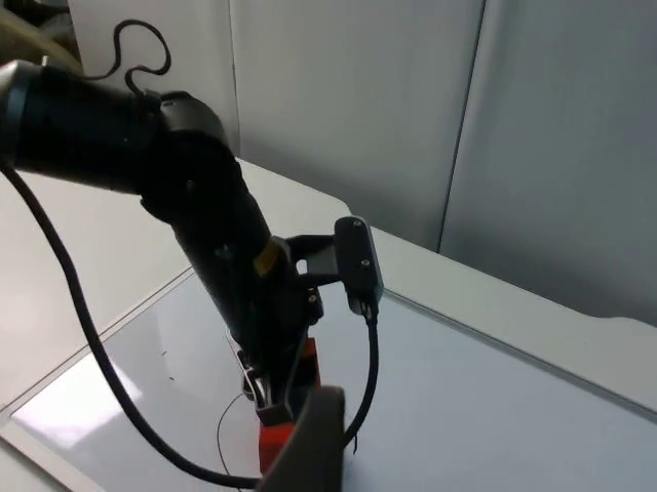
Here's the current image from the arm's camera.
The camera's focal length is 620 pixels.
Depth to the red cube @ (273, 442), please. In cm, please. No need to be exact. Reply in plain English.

It's roughly 53 cm from the lens.

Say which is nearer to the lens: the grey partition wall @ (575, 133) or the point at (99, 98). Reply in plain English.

That's the point at (99, 98).

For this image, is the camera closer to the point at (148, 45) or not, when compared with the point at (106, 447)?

Nope.

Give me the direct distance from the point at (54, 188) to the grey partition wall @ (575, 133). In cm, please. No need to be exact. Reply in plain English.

~71 cm

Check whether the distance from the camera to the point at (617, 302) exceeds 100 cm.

Nope.

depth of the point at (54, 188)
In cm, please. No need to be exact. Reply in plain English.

Around 92 cm.

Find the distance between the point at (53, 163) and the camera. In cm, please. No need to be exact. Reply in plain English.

It's roughly 30 cm from the lens.

